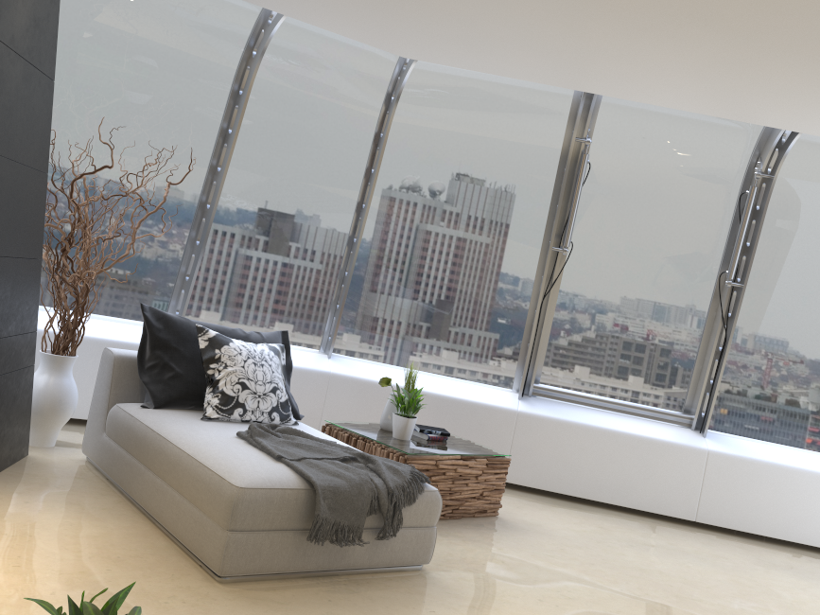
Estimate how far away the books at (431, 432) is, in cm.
580.0
